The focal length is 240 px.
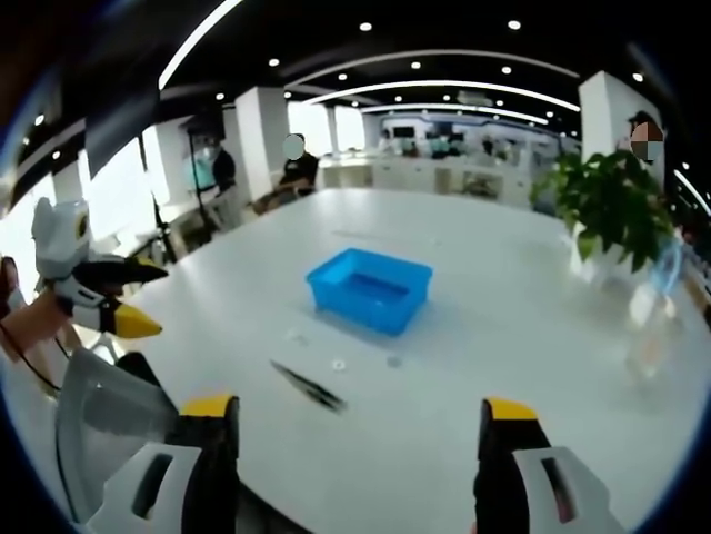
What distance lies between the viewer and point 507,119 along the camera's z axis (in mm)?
3332

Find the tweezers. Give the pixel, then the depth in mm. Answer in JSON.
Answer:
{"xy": [309, 386], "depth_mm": 263}

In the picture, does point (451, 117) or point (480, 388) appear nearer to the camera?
point (480, 388)

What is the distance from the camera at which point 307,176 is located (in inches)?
87.99

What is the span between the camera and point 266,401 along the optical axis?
246 millimetres

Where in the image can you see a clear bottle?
[657, 324]

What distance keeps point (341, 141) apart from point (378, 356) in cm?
546.8

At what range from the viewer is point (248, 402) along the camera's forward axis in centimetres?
24.3

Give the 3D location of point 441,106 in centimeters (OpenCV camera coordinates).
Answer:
(180.8, -387.5, 380.0)

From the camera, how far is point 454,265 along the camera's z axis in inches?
18.53

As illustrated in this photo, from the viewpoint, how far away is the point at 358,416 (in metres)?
0.228

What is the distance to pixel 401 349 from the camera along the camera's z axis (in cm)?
30.2

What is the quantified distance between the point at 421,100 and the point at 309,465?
5952mm

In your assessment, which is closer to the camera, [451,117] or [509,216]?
[509,216]

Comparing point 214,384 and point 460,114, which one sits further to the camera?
point 460,114

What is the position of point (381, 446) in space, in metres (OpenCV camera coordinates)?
(0.023, 0.163, 0.196)

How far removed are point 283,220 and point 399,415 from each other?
2.544 feet

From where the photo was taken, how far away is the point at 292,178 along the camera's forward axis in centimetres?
225.6

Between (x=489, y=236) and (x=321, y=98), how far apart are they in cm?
519.4
